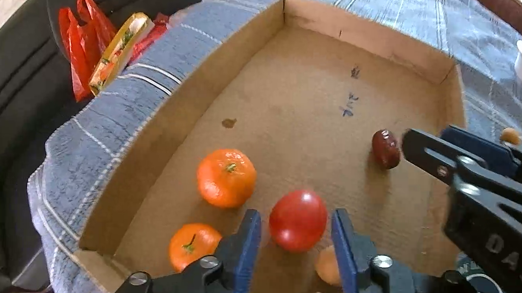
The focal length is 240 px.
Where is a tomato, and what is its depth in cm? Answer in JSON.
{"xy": [297, 221], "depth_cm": 12.3}
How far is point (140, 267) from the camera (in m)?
0.124
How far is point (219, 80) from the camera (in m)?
0.190
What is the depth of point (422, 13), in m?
0.320
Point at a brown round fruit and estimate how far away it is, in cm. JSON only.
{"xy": [385, 146], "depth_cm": 16.5}
